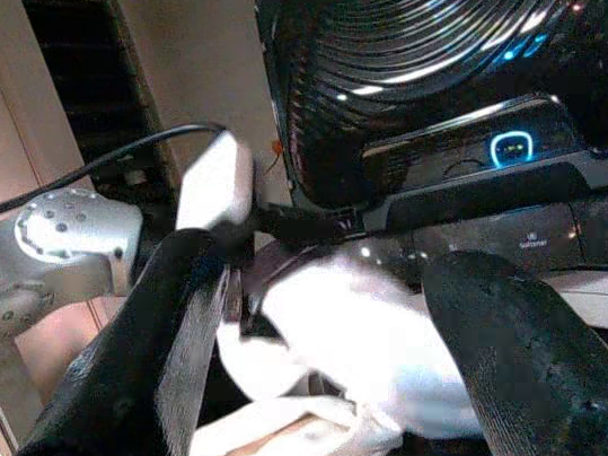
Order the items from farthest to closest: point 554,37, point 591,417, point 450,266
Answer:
point 554,37, point 450,266, point 591,417

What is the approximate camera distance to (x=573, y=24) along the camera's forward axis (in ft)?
1.51

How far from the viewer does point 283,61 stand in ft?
2.02

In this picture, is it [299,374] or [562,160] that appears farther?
[562,160]

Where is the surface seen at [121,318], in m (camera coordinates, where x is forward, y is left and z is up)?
(0.068, 0.027, -0.014)

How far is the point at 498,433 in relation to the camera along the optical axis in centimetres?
7.5

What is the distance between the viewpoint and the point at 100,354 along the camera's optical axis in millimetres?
61

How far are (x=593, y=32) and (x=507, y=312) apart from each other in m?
0.50

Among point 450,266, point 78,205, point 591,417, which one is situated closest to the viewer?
point 591,417

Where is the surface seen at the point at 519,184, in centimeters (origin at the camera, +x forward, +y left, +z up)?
(53.7, -25.2, 5.1)

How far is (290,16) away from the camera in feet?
1.95

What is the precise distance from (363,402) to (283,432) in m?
0.05

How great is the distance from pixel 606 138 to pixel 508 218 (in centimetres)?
13.1

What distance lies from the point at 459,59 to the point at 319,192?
25.0cm

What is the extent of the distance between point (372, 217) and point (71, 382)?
1.920ft

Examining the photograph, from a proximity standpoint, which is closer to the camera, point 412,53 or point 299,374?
point 299,374

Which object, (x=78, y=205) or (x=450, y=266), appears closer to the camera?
(x=450, y=266)

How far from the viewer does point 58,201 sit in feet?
0.83

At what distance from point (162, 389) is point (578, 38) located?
539mm

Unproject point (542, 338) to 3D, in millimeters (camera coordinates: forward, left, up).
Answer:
(66, -34, -16)

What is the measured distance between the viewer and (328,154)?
2.048 feet

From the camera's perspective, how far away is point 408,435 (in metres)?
0.27

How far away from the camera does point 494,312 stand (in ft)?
0.24
